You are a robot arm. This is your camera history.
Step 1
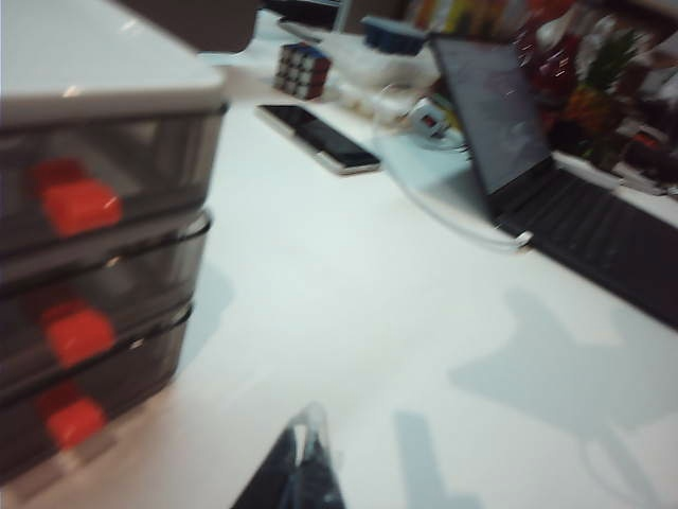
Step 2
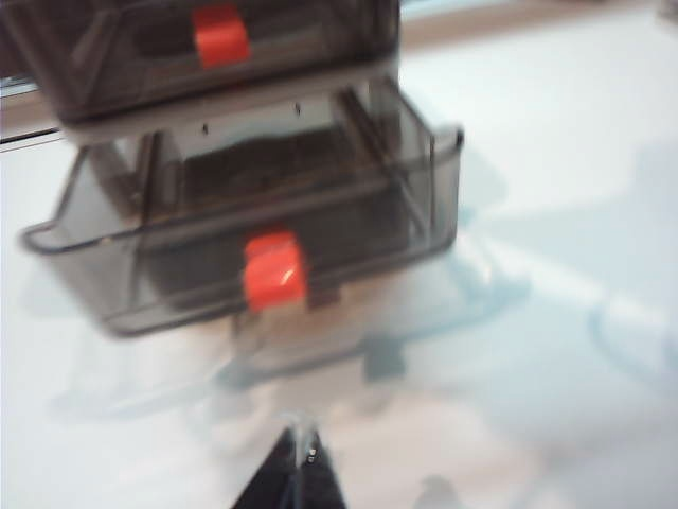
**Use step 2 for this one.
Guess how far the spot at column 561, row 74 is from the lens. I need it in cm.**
Roughly 40.6 centimetres.

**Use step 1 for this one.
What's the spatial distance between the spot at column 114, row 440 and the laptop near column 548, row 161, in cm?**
70.5 centimetres

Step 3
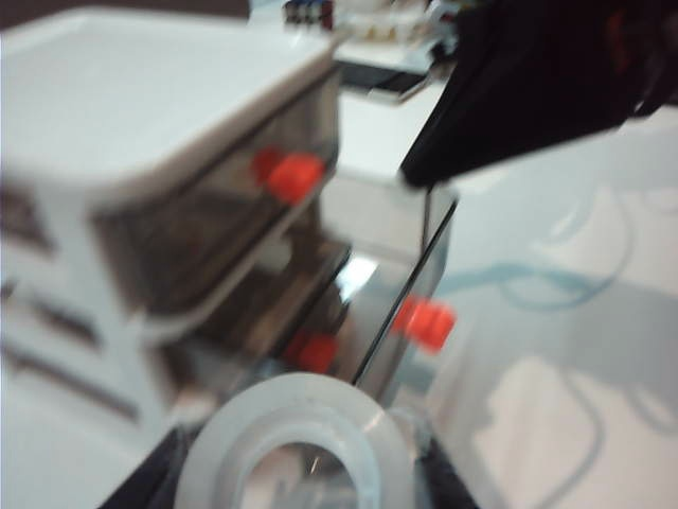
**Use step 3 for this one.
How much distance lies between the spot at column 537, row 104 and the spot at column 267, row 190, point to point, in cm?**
It's about 10.8 centimetres.

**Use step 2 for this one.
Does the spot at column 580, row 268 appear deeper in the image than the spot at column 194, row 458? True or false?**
true

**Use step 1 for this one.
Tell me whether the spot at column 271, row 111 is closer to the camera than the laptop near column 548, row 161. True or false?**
true

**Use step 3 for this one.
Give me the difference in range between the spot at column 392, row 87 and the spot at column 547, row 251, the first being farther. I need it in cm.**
I'd say 22.2 centimetres.

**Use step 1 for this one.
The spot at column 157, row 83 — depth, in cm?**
I'd estimate 16.1 centimetres.

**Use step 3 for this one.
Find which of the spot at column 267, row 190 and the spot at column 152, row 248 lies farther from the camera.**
Probably the spot at column 267, row 190.

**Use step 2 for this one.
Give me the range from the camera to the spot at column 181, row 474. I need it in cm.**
Roughly 18.7 centimetres from the viewpoint.

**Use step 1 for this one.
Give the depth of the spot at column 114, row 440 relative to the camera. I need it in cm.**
That's 22.5 centimetres.

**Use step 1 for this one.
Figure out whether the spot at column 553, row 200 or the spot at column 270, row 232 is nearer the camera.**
The spot at column 270, row 232, by the look of it.

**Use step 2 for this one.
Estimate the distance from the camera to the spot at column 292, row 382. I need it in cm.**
Roughly 21.1 centimetres from the viewpoint.

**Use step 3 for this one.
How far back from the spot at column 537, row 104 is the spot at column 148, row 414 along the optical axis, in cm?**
Around 2.8 centimetres deeper.

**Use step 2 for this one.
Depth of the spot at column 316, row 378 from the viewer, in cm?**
It's 21.1 centimetres away.

